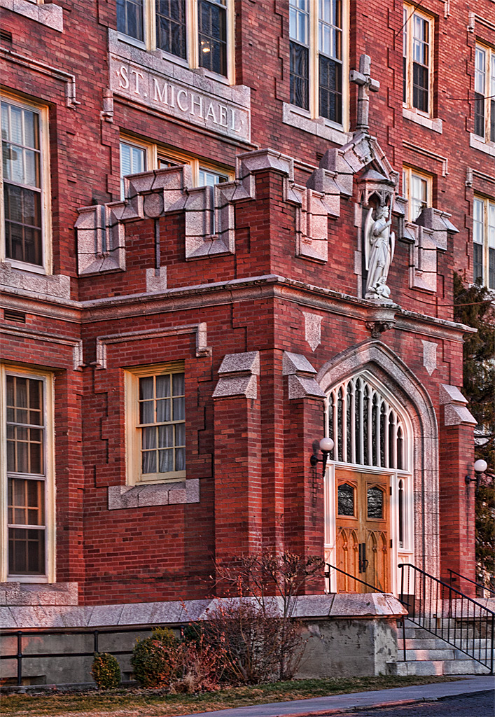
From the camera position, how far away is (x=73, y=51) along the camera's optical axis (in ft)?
63.8

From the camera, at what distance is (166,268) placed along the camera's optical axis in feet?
60.2

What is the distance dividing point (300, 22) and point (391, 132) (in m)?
3.55

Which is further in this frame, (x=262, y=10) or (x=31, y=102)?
(x=262, y=10)

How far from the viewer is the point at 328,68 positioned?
968 inches

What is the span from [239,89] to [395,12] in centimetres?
594

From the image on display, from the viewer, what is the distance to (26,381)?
18547 millimetres

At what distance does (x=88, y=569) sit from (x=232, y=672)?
351 centimetres

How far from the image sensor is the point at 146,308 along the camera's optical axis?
1847 cm

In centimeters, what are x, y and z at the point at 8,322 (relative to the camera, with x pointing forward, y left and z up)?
(1794, 340, 51)

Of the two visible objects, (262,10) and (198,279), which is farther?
(262,10)

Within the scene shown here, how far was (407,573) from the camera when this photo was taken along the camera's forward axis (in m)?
20.0

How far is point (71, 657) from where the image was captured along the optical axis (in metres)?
17.7

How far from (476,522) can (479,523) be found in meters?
0.07

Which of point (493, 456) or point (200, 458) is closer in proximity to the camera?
point (200, 458)

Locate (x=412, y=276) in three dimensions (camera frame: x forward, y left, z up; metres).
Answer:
(20.53, -2.67, 1.34)

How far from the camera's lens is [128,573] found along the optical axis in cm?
1809

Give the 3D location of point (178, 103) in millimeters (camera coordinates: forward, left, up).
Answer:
(21250, 1166, 4280)

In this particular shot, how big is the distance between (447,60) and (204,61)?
8.67 meters

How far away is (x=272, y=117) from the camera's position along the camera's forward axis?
2312 centimetres

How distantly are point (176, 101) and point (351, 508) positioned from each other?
7.43m
